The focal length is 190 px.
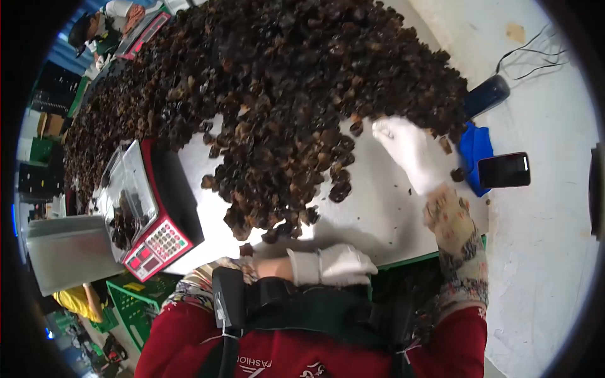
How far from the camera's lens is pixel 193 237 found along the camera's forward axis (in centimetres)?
39.6

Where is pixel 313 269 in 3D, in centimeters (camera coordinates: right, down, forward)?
(0.8, 11.7, 27.7)

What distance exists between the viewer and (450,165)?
389mm

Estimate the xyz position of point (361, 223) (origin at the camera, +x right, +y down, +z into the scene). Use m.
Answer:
(0.111, 0.066, 0.392)

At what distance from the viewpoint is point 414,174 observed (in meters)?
0.28

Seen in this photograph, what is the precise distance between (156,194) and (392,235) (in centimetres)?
53.5

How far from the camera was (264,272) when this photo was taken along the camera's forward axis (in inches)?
10.74

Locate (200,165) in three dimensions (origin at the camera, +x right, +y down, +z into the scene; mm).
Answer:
(-270, -66, 426)

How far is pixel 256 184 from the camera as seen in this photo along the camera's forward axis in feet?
1.26

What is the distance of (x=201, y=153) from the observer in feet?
1.40

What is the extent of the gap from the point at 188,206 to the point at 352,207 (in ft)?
1.28

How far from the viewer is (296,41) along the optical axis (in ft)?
1.05

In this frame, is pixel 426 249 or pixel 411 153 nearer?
pixel 411 153

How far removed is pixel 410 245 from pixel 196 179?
1.814 ft

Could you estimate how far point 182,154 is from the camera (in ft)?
1.43

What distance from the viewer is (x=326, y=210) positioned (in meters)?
0.40

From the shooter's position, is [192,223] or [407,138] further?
[192,223]

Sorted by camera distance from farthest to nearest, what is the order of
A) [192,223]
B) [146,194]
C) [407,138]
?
[192,223]
[146,194]
[407,138]

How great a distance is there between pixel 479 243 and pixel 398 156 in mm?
206

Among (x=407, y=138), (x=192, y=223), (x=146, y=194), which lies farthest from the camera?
(x=192, y=223)

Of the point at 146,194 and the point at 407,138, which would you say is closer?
the point at 407,138

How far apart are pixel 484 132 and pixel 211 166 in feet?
2.34

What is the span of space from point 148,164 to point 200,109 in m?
0.19
